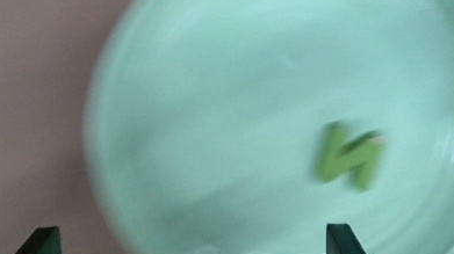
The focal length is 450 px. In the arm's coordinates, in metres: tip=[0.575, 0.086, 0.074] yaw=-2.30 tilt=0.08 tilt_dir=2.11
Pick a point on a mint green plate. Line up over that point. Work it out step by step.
Mint green plate: pixel (288, 29)
Going straight down, the gripper lands at: (204, 156)
Gap right in the picture ≈ 0.042 m
Gap up in the picture ≈ 0.067 m
Picture right, in the arm's axes = (cos(yaw), sin(yaw)) = (cos(-2.30), sin(-2.30)) = (-0.666, -0.746)
Picture up, in the arm's axes = (-sin(yaw), cos(yaw)) = (0.746, -0.666)
Move = gap right · picture right + gap up · picture up = 0.042 · (-0.666, -0.746) + 0.067 · (0.746, -0.666) = (0.022, -0.076) m
New position = tip + move = (0.575, 0.086) + (0.022, -0.076) = (0.597, 0.010) m
Length of the move = √(0.022² + (-0.076)²) = 0.079 m
Lined up already (within 0.02 m)? 0.079 ≥ 0.02, so no
